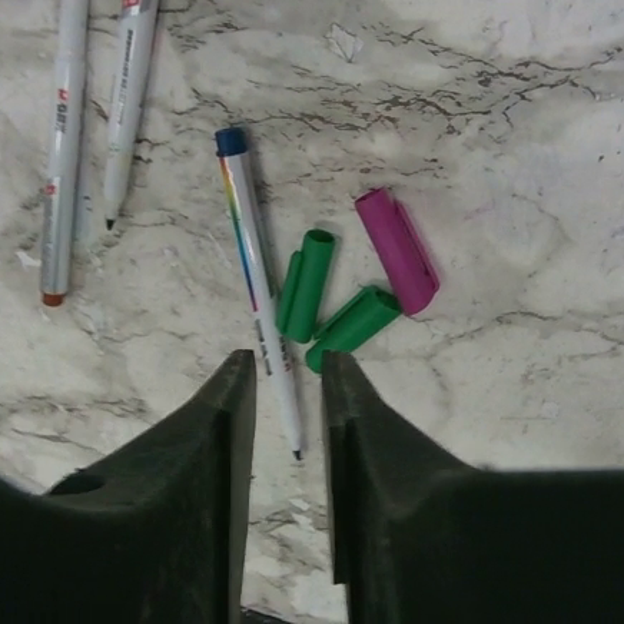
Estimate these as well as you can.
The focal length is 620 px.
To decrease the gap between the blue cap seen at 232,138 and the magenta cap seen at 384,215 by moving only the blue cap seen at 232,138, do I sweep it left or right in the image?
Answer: right
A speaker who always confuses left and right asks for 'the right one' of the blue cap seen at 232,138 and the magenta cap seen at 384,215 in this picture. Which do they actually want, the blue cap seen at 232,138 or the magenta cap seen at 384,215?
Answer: the blue cap
